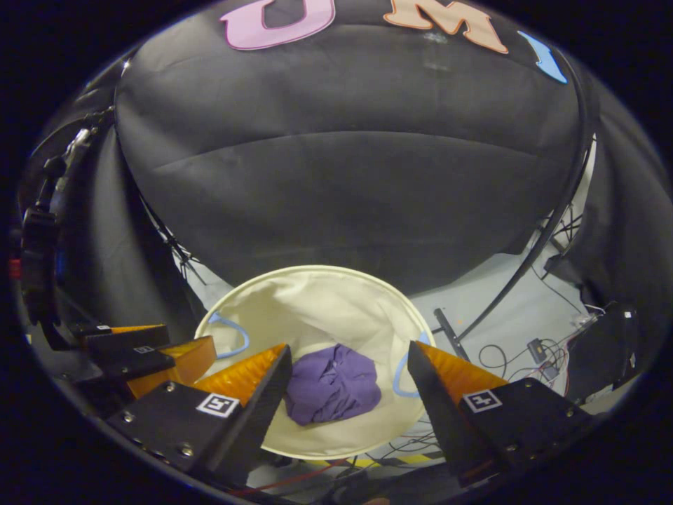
Comparing point <215, 106> with point <317, 223>, the nearer to the camera is point <215, 106>.
The real-world distance between point <407, 160> and point <489, 380> is approximately 490 mm.
The distance between the lens and point <488, 210> is 526 mm.
Point <407, 160> is more remote from the camera than point <444, 374> by 356 mm.
